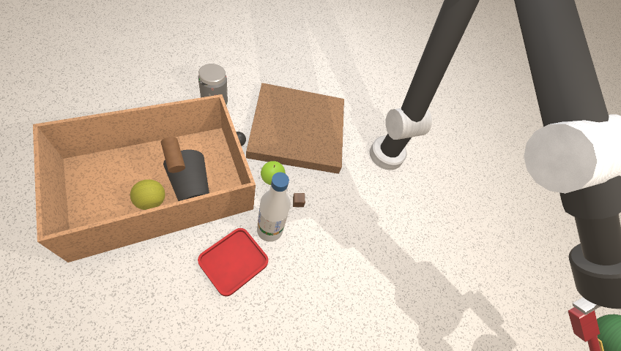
The range from the camera to point (x=557, y=53) is 14.9 inches.
Between the cylinder @ (x=173, y=154) and the box @ (x=297, y=129), the one that lies farther from the camera is the box.
Judging by eye, the bottle @ (x=274, y=209) is 24.7 inches from the camera.
Between point (x=179, y=22) and point (x=292, y=227), the nearer to the camera turns out to be point (x=292, y=227).
The distance from the camera to point (x=276, y=77) exceeds that to point (x=381, y=299) by 11.7 inches.
When point (x=13, y=82) and the cup @ (x=190, y=176) are compared by camera distance, the farther is point (x=13, y=82).
The distance from the camera to point (x=31, y=128) comes out to 31.2 inches.
